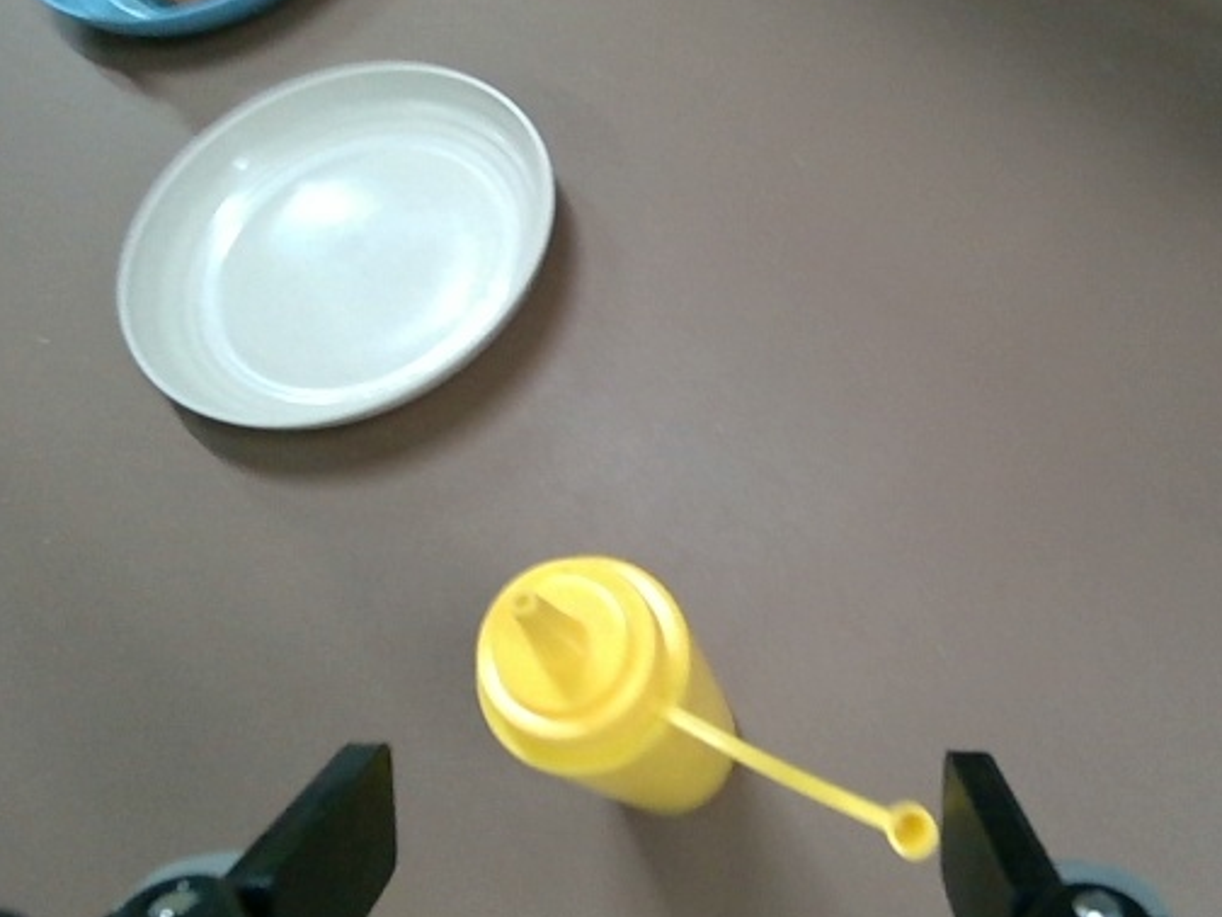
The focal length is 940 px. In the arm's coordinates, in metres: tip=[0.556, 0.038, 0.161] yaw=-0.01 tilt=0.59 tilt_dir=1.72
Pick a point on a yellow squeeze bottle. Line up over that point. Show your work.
Yellow squeeze bottle: pixel (600, 692)
Where the gripper would land: (758, 835)
Offset right in the image: about -0.017 m
Offset up in the image: about 0.017 m
Image right, in the arm's axes = (cos(yaw), sin(yaw)) = (cos(-0.01), sin(-0.01)) = (1.000, -0.010)
Image up, in the arm's axes = (-sin(yaw), cos(yaw)) = (0.010, 1.000)
Move = offset right * image right + offset up * image up = -0.017 * (1.000, -0.010) + 0.017 * (0.010, 1.000) = (-0.017, 0.017) m
New position = tip + move = (0.556, 0.038) + (-0.017, 0.017) = (0.539, 0.055) m
Length of the move = sqrt((-0.017)^2 + 0.017^2) = 0.024 m
Already lined up (within 0.02 m)? 0.024 >= 0.02, so no
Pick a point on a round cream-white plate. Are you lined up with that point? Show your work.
Round cream-white plate: pixel (335, 246)
Where the gripper would land: (758, 835)
Offset right in the image: about -0.192 m
Offset up in the image: about 0.257 m
Image right, in the arm's axes = (cos(yaw), sin(yaw)) = (cos(-0.01), sin(-0.01)) = (1.000, -0.010)
Image up, in the arm's axes = (-sin(yaw), cos(yaw)) = (0.010, 1.000)
Move = offset right * image right + offset up * image up = -0.192 * (1.000, -0.010) + 0.257 * (0.010, 1.000) = (-0.189, 0.259) m
New position = tip + move = (0.556, 0.038) + (-0.189, 0.259) = (0.367, 0.297) m
Length of the move = sqrt((-0.189)^2 + 0.259^2) = 0.321 m
Lined up (within 0.02 m)? 0.321 >= 0.02, so no
